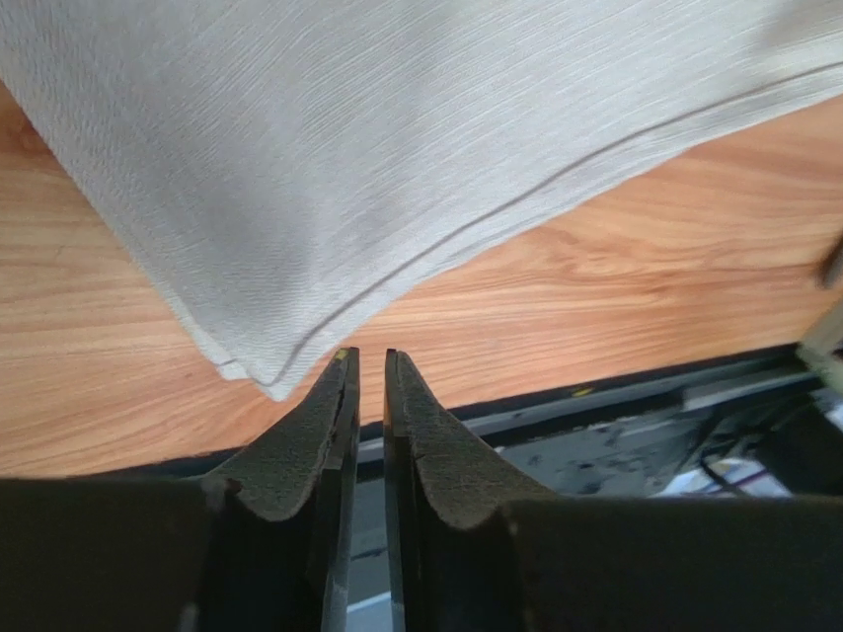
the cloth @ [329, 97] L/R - left
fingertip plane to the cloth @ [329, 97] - 4.6 cm
